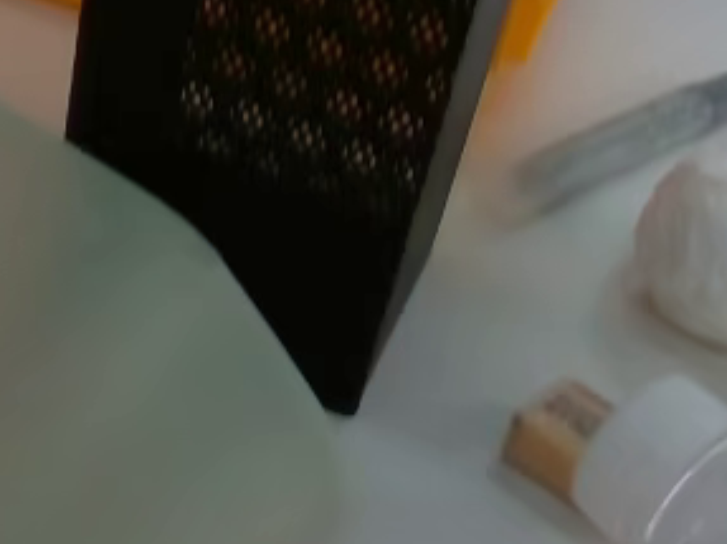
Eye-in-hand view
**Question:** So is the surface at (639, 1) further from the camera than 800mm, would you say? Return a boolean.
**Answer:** False

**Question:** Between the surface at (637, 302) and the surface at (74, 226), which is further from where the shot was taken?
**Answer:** surface at (637, 302)

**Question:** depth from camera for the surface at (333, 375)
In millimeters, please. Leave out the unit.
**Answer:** 316

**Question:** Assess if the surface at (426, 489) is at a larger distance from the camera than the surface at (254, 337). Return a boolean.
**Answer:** True

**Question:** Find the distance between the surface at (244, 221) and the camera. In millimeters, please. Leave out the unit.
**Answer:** 302

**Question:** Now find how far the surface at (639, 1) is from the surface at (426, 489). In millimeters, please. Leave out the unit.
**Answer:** 266

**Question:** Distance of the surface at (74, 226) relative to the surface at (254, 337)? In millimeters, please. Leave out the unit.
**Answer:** 40

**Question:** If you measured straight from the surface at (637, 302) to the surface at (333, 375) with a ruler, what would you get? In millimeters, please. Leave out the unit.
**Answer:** 96

